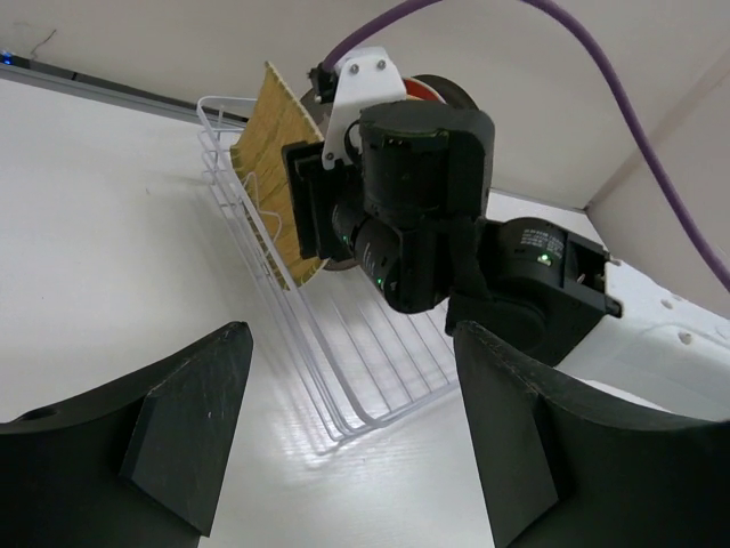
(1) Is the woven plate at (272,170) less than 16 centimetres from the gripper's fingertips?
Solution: No.
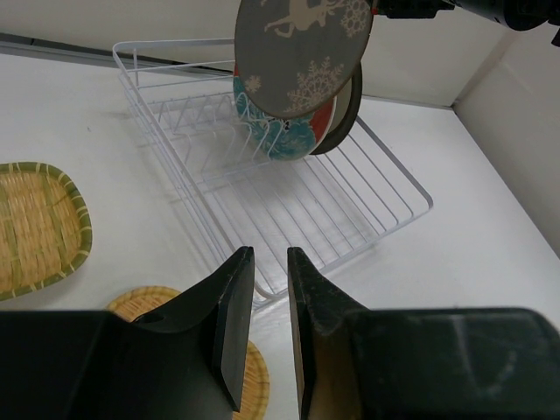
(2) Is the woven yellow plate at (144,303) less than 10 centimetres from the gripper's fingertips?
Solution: No.
